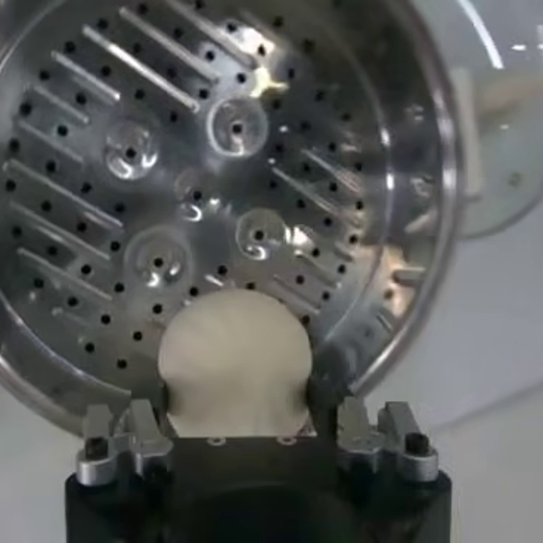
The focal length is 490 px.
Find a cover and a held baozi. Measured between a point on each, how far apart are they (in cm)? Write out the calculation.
Cover: pixel (511, 102), depth ≈ 46.0 cm
Held baozi: pixel (233, 362), depth ≈ 23.2 cm
Offset across the image ≈ 34.3 cm
Depth offset = 46.0 - 23.2 = 22.8 cm
Straight-line distance = √(offset across the image² + depth offset²) = √(34.3² + 22.8²) = 41.2 cm
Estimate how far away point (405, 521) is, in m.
0.127
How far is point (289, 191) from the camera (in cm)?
34.0
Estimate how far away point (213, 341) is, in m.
0.234
